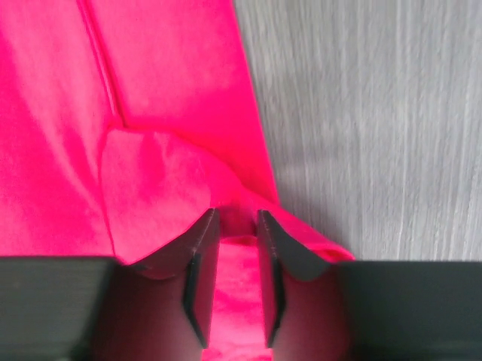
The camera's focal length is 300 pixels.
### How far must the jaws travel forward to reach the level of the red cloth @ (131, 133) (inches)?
2

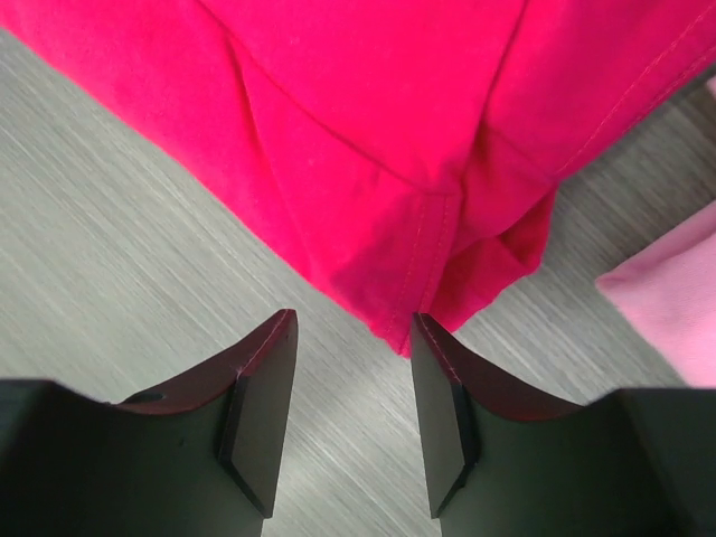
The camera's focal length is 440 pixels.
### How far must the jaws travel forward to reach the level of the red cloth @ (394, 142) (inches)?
2

